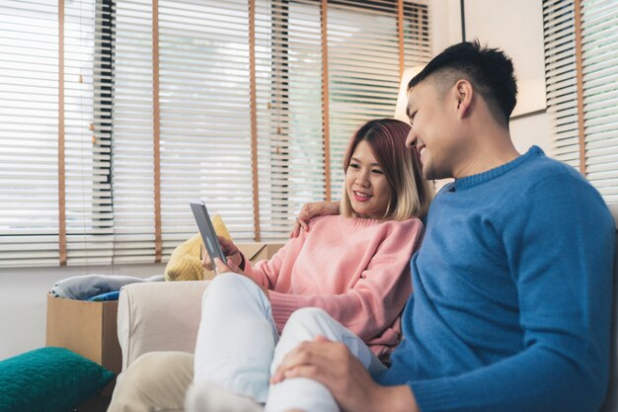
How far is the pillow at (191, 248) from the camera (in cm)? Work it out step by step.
Endpoints: (219, 215), (177, 281)
True span ≈ 33.6 cm
Apparent span = √((219 - 177)² + (281 - 215)²) = 78 px
Focal length ≈ 560 px
Depth = focal length · true span / apparent span = 560 · 33.6 / 78 = 241.2 cm
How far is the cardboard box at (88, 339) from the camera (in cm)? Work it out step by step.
Endpoints: (115, 300), (115, 376)
True span ≈ 25.7 cm
Apparent span = 376 - 300 = 76 px
Depth = focal length · true span / apparent span = 560 · 25.7 / 76 = 189.4 cm
